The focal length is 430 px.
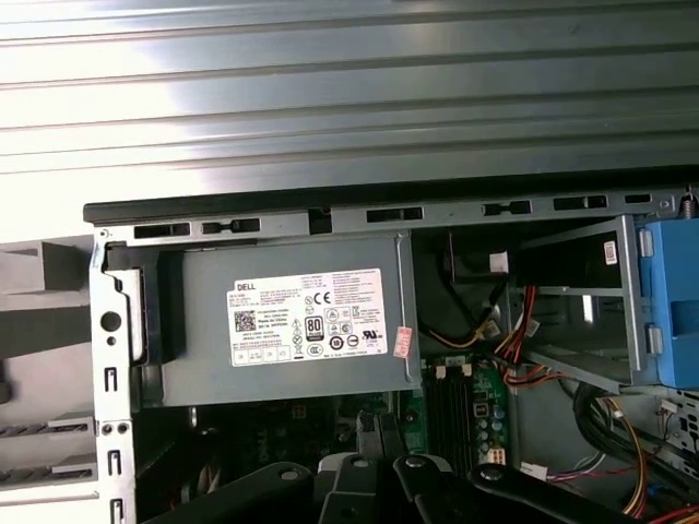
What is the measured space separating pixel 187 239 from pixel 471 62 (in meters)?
0.309

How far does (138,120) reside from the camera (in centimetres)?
37.8

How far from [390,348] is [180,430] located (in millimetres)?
171

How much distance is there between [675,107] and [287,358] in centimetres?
41.2

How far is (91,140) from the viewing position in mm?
377

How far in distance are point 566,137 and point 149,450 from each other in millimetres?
399

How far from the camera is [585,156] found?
38.2 cm

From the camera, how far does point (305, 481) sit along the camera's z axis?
0.097m

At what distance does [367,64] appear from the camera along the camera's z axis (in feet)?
1.257

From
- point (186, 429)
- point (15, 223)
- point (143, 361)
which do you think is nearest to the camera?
point (143, 361)

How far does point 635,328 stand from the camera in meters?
0.211

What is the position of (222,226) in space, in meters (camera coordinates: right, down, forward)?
(-0.061, -0.020, 0.206)

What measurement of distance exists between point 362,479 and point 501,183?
0.160 meters

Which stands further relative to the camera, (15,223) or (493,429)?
(15,223)

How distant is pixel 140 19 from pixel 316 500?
0.434 metres

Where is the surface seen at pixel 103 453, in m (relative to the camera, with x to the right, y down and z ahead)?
(-0.113, 0.085, 0.196)

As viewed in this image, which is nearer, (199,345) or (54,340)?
(199,345)

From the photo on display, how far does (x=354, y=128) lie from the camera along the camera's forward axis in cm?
38.1

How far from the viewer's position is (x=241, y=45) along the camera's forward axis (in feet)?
1.253

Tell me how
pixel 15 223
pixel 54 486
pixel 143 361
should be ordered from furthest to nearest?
pixel 15 223 > pixel 54 486 > pixel 143 361

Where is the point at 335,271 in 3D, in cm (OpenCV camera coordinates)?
(-0.7, 0.2, 21.6)

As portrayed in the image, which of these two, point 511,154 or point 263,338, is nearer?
point 263,338

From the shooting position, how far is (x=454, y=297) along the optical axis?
0.363 metres
